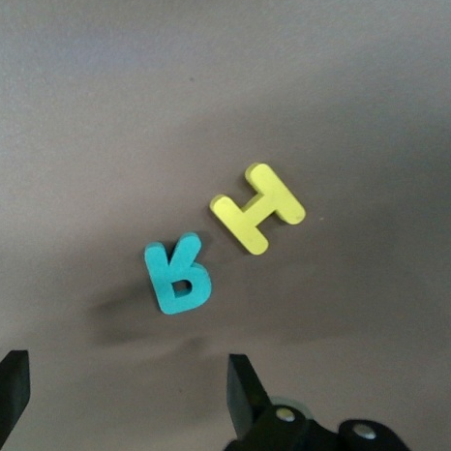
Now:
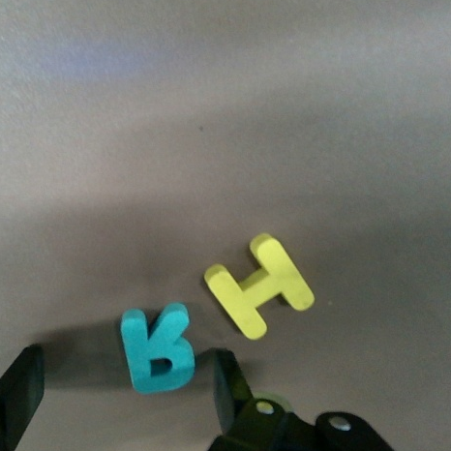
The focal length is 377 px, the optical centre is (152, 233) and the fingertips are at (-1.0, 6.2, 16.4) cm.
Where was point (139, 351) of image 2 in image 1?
[163, 277]
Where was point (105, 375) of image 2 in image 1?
[134, 300]
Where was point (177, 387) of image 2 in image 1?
[199, 305]
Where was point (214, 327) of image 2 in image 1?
[223, 250]
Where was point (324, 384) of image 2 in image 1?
[325, 290]
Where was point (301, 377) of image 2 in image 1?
[304, 286]
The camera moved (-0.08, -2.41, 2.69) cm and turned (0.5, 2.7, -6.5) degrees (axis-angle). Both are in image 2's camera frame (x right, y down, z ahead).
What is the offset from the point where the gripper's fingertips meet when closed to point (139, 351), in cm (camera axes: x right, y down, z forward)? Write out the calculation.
Same point in image 1: (163, 277)
Lens distortion: small
Without the rotation = (163, 277) rotated by (-0.5, -2.7, 6.5) degrees = (140, 280)
Shift in y = 280 - 351 = -71 px
Pixels from centre = 280 - 233 = 47 px
Depth = (focal length * move down - pixels from centre * move ahead) / shift = (377 * (-2.41) - 47 * 2.69) / (-71) = (-908.57 - 126.43) / (-71) = -1035 / (-71) = 14.6 cm
Right of the camera = (x - centre x) * depth / focal length = (139 - 152) * 14.6 / 377 = -0.5 cm
Down from the camera = (y - centre y) * depth / focal length = (351 - 233) * 14.6 / 377 = 4.6 cm
From the fingertips = (right, down, depth) - fingertips = (-0.5, 4.6, 14.6) - (-1.0, 6.2, 16.4) = (0.5, -1.6, -1.8) cm
Between the fingers? maybe
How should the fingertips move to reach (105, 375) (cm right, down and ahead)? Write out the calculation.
Same point in image 1: (134, 300)
Lens distortion: small
Without the rotation = (134, 300) rotated by (-0.5, -2.7, 6.5) degrees = (108, 300)
Shift in y = 300 - 375 = -75 px
Pixels from centre = 300 - 233 = 67 px
Depth = (focal length * move down - pixels from centre * move ahead) / shift = (377 * (-2.41) - 67 * 2.69) / (-75) = (-908.57 - 180.23) / (-75) = -1088.8 / (-75) = 14.5 cm
Right of the camera = (x - centre x) * depth / focal length = (105 - 152) * 14.5 / 377 = -1.8 cm
Down from the camera = (y - centre y) * depth / focal length = (375 - 233) * 14.5 / 377 = 5.5 cm
From the fingertips = (right, down, depth) - fingertips = (-1.8, 5.5, 14.5) - (-1.0, 6.2, 16.4) = (-0.8, -0.7, -1.9) cm
Between the fingers? yes
